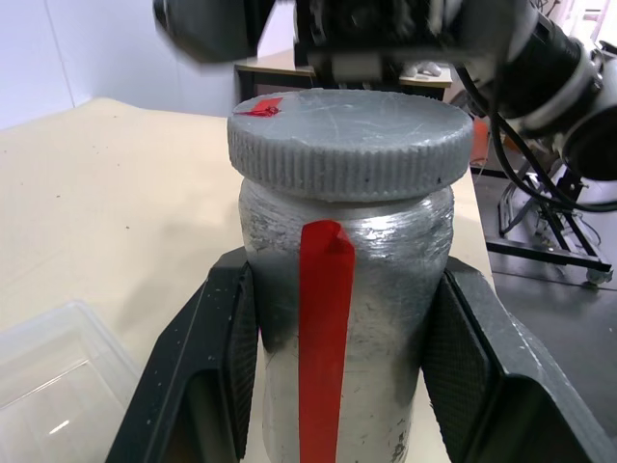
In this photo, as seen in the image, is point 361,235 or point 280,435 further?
point 280,435

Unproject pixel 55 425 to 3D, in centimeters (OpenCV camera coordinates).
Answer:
(-14.3, 11.0, 21.2)

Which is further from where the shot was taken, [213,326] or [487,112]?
[487,112]

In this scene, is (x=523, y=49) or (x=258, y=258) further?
(x=523, y=49)

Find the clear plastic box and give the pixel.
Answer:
[54, 386]

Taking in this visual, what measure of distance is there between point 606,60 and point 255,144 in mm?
299

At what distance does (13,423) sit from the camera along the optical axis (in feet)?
0.696

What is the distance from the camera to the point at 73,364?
0.802 feet

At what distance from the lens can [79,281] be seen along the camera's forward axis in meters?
0.321

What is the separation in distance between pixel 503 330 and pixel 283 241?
40 millimetres

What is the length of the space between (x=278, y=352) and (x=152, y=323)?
0.742 feet

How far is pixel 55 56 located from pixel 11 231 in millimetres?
456

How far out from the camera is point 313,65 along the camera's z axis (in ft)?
0.511

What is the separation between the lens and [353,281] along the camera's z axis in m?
0.066

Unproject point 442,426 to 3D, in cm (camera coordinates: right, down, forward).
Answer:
(2.6, 3.8, 7.4)

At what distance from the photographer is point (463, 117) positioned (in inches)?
2.87

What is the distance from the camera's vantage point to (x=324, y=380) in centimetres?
7.5

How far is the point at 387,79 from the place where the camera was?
0.156 metres
